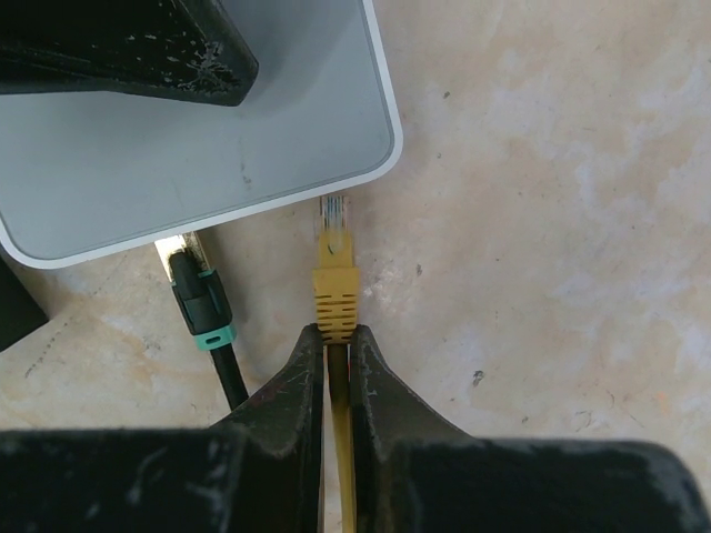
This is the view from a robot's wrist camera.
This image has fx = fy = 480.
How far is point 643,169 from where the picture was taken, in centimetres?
I'd say 15.9 cm.

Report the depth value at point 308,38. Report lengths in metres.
Looks like 0.117 m.

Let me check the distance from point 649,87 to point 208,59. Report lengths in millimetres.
Around 138 mm.

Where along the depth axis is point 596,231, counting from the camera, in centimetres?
Estimated at 16.1 cm.

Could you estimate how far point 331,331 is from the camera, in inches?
Roughly 5.3 in.

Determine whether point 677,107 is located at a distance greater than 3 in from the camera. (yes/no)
yes

